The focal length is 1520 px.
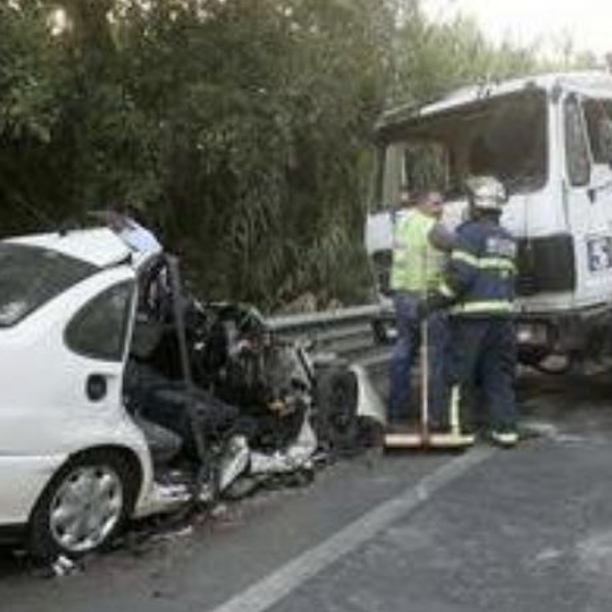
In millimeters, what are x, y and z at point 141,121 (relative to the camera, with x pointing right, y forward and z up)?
(-1303, 12041, 1460)

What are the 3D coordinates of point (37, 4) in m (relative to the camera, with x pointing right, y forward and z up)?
(-2.07, 11.77, 2.33)

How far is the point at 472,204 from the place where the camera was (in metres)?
9.47

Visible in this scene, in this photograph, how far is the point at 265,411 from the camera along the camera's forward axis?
8471mm

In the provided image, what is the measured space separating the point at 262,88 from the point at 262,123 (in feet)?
1.07

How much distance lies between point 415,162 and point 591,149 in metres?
1.44

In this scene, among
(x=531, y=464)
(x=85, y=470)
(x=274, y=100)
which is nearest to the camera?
(x=85, y=470)

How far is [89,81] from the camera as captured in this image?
40.1 ft

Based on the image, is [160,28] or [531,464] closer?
[531,464]

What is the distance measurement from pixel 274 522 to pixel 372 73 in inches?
267

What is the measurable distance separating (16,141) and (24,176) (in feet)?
1.46

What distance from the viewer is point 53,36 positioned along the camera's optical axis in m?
12.1

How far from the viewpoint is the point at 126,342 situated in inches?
273

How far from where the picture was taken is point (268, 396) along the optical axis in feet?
27.8

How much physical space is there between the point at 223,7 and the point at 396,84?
2.34 meters

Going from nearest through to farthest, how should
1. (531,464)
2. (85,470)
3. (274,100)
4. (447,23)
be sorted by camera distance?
1. (85,470)
2. (531,464)
3. (274,100)
4. (447,23)

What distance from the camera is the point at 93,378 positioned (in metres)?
6.69

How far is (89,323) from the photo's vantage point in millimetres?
6751

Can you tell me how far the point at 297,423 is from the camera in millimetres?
8671

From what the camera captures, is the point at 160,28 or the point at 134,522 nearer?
the point at 134,522

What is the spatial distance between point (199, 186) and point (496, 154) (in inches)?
155

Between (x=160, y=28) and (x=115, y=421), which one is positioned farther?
(x=160, y=28)

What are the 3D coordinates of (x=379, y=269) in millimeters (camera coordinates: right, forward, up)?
(533, 11021, 264)
